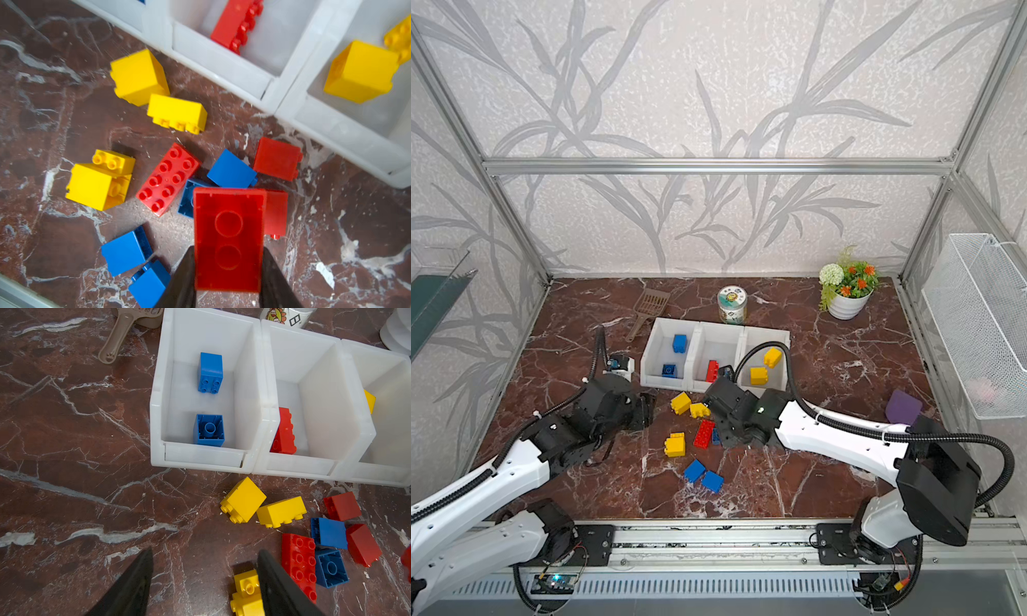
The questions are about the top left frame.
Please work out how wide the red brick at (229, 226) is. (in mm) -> 31 mm.
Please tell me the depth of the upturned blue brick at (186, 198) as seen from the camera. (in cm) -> 17.0 cm.
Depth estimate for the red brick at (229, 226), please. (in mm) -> 79 mm.
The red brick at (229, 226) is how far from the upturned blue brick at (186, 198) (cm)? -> 10.0 cm.
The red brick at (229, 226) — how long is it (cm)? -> 4.6 cm.
